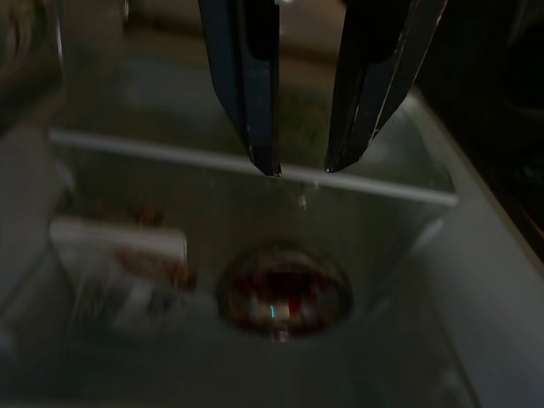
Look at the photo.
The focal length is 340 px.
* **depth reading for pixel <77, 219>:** 0.368 metres
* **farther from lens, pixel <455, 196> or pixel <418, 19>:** pixel <455, 196>
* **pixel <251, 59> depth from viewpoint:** 0.067 metres
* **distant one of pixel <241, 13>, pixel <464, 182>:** pixel <464, 182>
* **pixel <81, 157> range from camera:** 0.378 metres
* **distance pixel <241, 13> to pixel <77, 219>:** 0.373 metres
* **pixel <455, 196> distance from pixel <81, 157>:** 0.442 metres
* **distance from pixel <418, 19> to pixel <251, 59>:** 0.032 metres
